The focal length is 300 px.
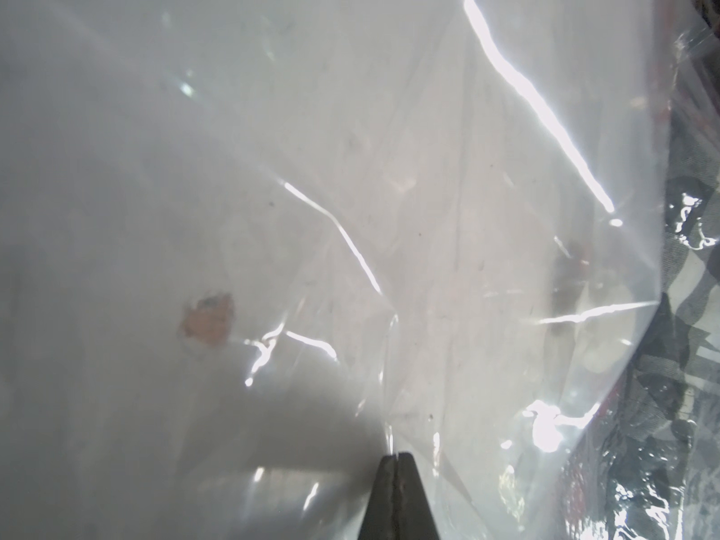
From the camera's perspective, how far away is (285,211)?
0.222 ft

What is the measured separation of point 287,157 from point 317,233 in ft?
0.06

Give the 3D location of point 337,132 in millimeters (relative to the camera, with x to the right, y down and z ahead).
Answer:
(-5, -30, 70)

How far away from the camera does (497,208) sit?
3.98 inches

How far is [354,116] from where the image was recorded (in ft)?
0.23

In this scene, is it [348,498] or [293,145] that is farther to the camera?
[348,498]

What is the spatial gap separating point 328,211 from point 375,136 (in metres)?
0.02

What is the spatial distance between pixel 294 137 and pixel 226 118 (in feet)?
0.05

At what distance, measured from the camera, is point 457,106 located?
88 mm

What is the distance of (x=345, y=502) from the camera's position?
0.10 m

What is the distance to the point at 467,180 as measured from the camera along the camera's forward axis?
3.64 inches

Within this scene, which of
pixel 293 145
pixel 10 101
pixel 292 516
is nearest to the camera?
pixel 10 101

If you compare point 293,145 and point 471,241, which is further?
point 471,241

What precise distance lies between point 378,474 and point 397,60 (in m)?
0.10

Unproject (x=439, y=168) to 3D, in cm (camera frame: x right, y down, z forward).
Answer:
(2.3, -2.7, 8.6)

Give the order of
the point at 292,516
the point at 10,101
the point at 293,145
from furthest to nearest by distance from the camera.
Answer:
the point at 292,516
the point at 293,145
the point at 10,101

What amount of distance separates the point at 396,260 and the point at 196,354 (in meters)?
0.06

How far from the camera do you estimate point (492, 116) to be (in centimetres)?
9.5

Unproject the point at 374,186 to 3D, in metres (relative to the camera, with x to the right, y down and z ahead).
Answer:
(0.004, -0.020, 0.076)

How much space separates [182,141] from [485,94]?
0.281 feet

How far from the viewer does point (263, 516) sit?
9.0 cm

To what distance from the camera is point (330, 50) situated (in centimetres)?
6.4

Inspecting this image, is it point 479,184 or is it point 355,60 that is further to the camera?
point 479,184
